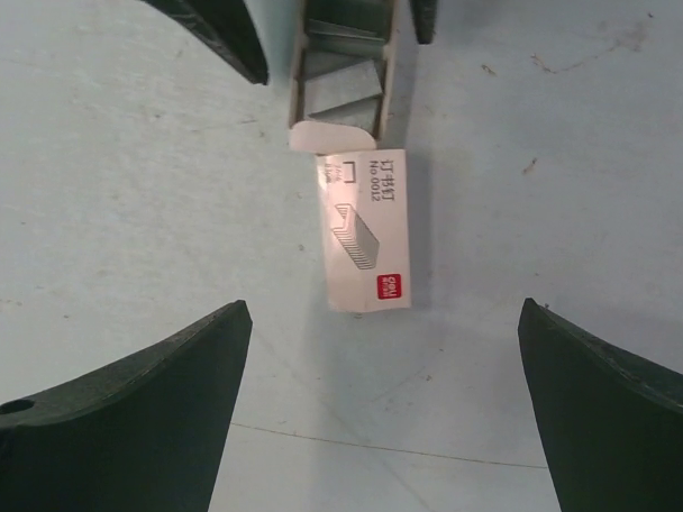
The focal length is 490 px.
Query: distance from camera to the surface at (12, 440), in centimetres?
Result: 6
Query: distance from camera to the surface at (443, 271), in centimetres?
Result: 18
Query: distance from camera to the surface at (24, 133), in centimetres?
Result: 19
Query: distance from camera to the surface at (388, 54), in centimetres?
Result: 16
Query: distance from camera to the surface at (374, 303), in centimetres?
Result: 17
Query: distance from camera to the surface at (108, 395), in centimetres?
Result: 8
